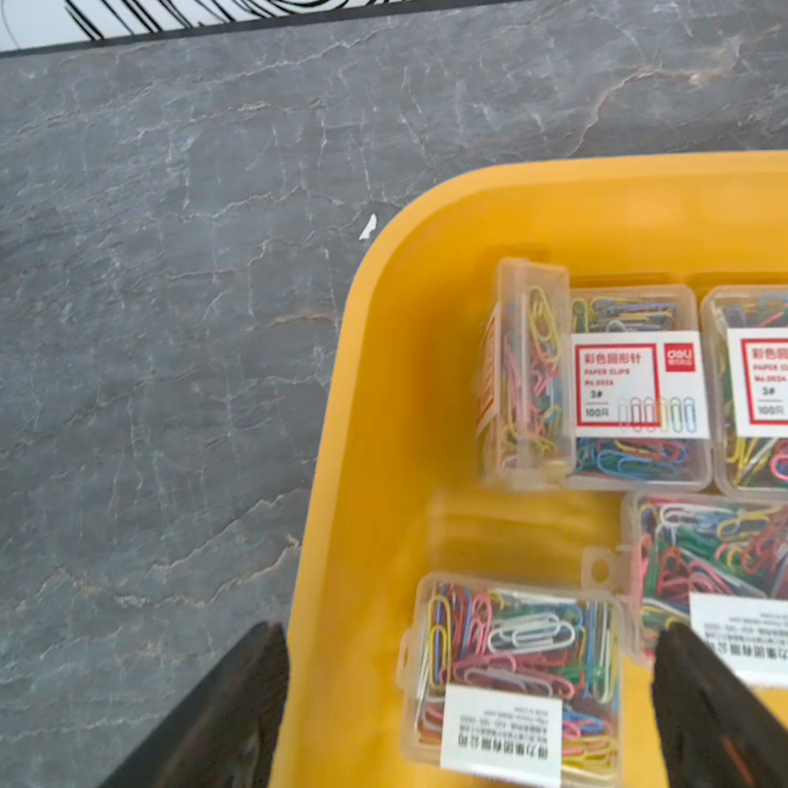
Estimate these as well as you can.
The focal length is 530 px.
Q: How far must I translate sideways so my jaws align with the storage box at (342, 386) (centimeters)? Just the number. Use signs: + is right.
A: -3.8
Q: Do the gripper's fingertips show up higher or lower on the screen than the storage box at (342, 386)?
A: Lower.
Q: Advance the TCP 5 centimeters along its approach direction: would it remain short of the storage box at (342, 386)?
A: Yes.
